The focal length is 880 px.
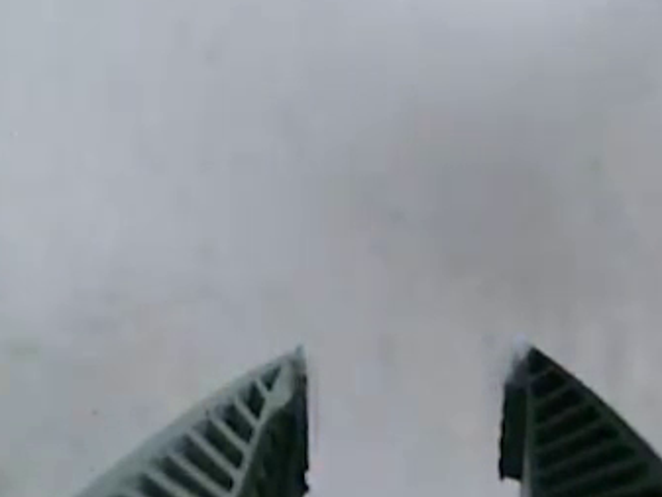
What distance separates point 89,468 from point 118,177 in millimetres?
69

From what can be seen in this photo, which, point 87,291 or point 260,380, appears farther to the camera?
point 87,291

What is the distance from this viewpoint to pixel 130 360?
8.07 inches

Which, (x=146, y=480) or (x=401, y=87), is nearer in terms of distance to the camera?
(x=146, y=480)

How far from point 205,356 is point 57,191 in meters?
0.057

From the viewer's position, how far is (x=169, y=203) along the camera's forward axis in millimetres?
216

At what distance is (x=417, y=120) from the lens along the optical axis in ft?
0.706

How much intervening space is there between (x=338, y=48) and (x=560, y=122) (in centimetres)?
5.9

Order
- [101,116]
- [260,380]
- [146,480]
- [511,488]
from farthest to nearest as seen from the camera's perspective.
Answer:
1. [101,116]
2. [511,488]
3. [260,380]
4. [146,480]

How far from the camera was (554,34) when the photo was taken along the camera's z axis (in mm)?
218

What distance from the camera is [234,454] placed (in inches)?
4.29

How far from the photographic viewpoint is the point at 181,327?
206 mm

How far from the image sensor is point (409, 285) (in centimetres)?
20.3

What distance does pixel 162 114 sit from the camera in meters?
0.223

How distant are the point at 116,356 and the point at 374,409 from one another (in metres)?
0.060

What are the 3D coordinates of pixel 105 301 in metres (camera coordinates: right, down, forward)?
(-0.053, 0.012, 0.210)

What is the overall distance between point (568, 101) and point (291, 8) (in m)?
0.075

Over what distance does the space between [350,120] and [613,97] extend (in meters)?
0.064

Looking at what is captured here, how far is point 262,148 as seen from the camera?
0.217 meters

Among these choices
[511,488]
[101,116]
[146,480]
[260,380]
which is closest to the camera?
[146,480]

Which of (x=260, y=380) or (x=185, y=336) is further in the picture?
(x=185, y=336)

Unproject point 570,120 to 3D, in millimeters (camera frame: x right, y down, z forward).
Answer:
(58, -31, 211)

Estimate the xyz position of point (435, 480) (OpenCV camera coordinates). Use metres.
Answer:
(0.022, 0.049, 0.190)
